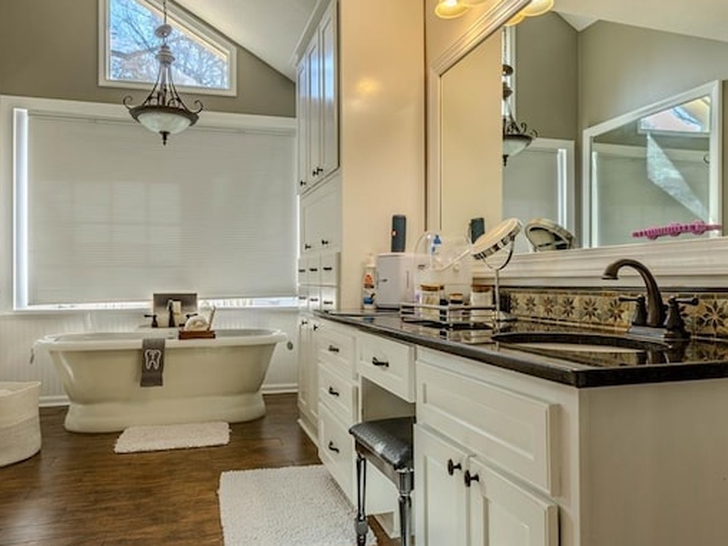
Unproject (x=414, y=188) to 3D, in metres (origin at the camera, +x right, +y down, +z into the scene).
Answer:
(0.28, -0.47, 3.00)

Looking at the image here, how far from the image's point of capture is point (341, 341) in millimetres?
2292

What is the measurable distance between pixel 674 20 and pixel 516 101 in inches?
31.1

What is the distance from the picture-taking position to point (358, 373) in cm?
208

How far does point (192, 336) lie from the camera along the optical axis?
3891mm

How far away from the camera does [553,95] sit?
81.6 inches

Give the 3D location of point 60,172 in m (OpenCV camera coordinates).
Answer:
(-2.53, -0.84, 4.37)

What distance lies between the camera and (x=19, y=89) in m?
4.34

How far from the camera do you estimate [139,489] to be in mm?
2555

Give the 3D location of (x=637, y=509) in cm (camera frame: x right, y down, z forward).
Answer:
(48, 41, 94)

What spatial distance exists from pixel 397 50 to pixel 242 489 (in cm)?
245

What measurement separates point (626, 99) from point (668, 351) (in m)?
0.95

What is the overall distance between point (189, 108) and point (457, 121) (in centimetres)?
293

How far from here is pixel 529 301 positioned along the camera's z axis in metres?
2.09

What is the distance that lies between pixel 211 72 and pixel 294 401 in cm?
307

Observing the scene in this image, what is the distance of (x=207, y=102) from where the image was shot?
482 cm

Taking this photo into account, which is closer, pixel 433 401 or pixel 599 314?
pixel 433 401

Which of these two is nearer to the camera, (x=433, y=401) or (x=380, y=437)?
(x=433, y=401)

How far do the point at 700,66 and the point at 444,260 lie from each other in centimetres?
106

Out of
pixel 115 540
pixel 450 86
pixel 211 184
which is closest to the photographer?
pixel 115 540

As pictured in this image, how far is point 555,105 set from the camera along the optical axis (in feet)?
6.76

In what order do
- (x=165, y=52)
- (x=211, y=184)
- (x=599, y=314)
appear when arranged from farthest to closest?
1. (x=211, y=184)
2. (x=165, y=52)
3. (x=599, y=314)

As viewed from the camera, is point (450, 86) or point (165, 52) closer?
point (450, 86)
